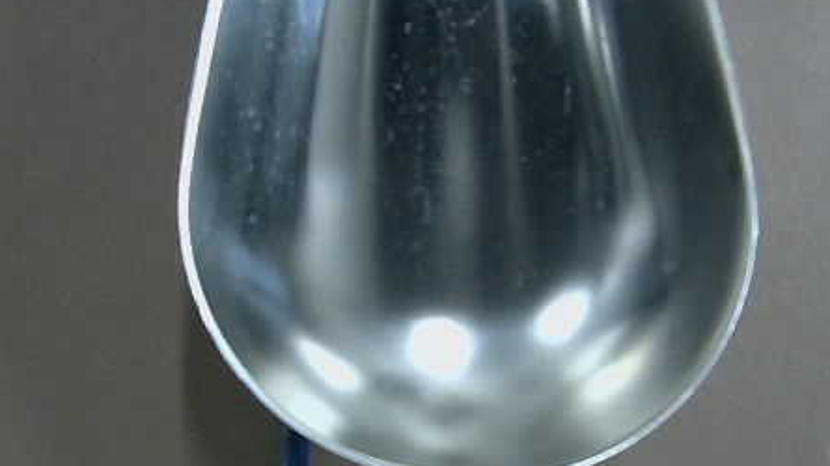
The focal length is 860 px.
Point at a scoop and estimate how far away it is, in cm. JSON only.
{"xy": [459, 345], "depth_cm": 15.7}
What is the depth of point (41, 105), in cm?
18.5
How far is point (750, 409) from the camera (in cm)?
19.3
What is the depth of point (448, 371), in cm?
15.4
